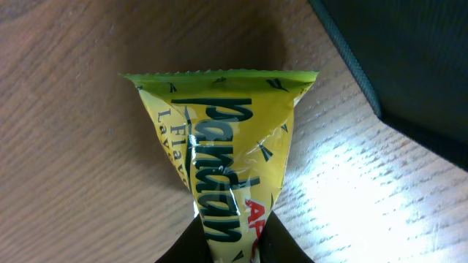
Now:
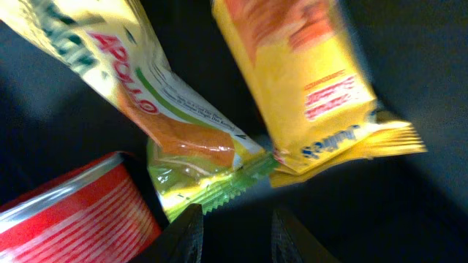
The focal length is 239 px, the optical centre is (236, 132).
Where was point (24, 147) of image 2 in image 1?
out of view
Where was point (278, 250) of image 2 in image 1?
on the gripper
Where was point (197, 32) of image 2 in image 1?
out of view
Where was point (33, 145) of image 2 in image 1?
out of view
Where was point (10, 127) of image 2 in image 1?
out of view
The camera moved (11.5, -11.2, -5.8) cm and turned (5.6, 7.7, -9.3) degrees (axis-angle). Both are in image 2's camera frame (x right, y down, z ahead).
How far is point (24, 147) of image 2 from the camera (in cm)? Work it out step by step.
In image 1: out of view, so can't triangulate
Estimated depth: about 12.6 cm
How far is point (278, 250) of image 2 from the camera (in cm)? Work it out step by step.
In image 1: it moves with the camera, so can't triangulate
Estimated depth: about 8.3 cm
